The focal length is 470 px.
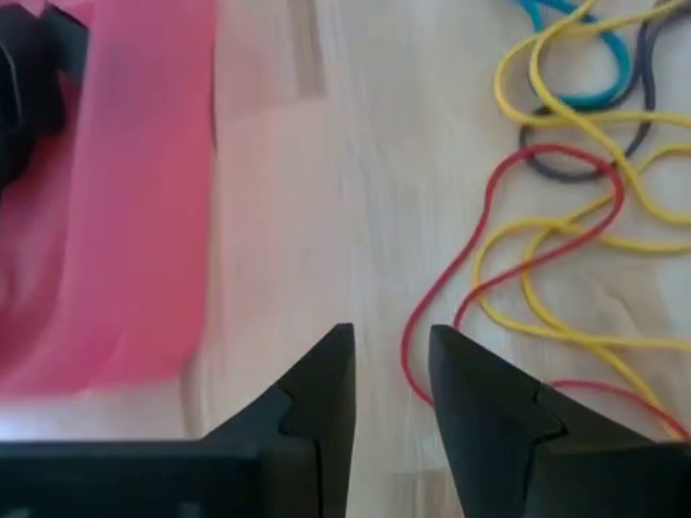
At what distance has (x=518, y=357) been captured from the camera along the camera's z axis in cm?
13.1

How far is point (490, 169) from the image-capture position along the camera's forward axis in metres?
0.148

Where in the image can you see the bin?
(133,216)

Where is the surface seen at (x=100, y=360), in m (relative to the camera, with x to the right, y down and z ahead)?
(-0.082, 0.034, 0.155)

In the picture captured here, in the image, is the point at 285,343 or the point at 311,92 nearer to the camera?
the point at 285,343

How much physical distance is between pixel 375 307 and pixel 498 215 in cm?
4.8

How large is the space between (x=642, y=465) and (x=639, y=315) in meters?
0.104

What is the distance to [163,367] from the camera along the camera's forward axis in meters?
0.151

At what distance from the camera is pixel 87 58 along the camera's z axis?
0.579 feet

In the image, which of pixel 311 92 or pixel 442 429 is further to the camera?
pixel 311 92

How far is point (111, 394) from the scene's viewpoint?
15.3 cm

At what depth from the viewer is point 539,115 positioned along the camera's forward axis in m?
0.149

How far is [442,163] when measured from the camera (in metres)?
0.152

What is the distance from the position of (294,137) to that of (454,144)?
5.6 centimetres

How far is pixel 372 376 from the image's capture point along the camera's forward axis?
0.138m

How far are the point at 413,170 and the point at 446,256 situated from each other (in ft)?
0.104

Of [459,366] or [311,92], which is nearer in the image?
[459,366]

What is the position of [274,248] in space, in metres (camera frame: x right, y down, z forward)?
(-0.024, -0.004, 0.156)
